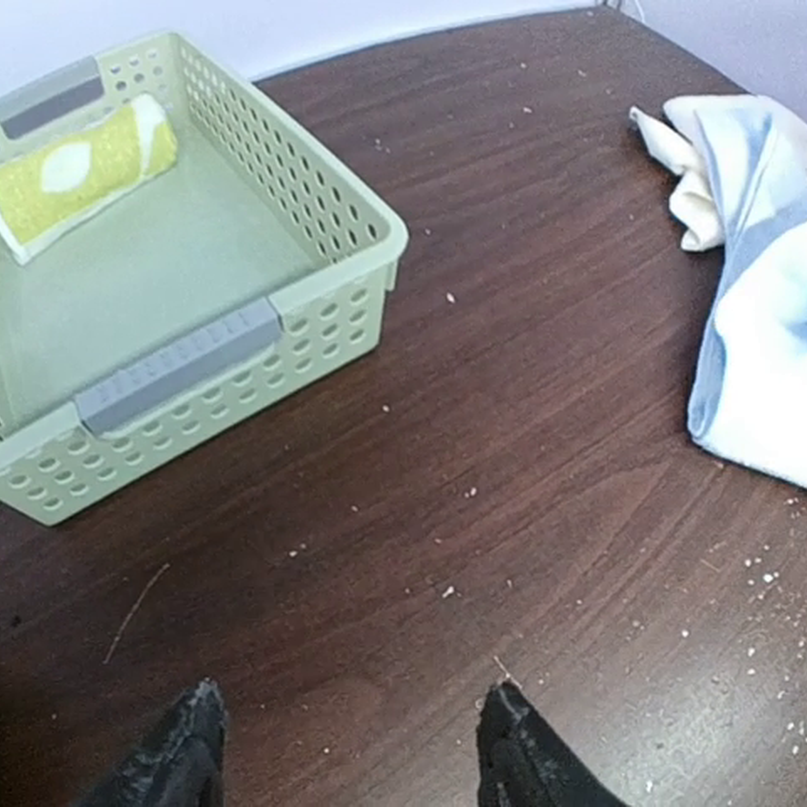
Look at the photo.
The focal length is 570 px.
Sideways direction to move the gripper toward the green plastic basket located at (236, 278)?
Left
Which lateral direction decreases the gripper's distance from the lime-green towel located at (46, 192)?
Left
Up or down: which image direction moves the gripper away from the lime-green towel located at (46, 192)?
Down
